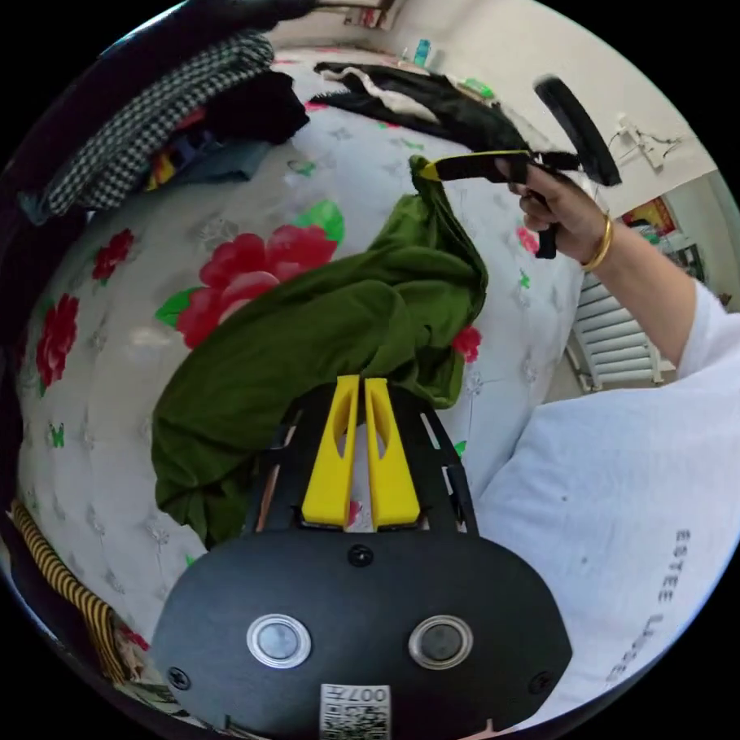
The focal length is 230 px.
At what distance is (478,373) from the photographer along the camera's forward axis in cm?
23.3

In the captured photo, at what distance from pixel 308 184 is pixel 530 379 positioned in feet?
1.240

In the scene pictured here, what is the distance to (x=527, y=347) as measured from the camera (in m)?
0.270

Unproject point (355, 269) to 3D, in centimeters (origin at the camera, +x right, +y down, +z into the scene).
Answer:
(-1.3, -9.4, 20.4)

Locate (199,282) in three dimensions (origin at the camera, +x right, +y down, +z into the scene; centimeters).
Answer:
(-16.4, -8.7, 17.6)

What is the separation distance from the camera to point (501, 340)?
25.1 cm

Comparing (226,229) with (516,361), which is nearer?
(226,229)

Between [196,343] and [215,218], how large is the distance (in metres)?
0.148

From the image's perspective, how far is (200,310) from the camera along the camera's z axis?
6.69 inches

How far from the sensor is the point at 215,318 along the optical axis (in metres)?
0.173

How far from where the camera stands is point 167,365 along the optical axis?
0.508 feet

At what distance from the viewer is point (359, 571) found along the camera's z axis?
0.132 ft

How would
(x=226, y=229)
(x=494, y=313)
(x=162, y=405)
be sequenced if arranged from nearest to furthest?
(x=162, y=405) → (x=226, y=229) → (x=494, y=313)

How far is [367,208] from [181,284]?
0.222 meters

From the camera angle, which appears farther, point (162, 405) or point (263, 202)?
point (263, 202)

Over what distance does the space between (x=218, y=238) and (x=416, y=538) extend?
28.5cm

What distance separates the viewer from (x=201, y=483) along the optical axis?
14.8 centimetres

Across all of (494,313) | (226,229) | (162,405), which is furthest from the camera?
(494,313)

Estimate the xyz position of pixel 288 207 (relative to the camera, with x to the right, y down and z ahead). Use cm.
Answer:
(-9.1, -18.4, 21.2)

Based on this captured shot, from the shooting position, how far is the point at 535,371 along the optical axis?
0.267m

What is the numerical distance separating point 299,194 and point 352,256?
0.388 feet

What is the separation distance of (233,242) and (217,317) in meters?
0.087

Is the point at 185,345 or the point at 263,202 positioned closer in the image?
the point at 185,345
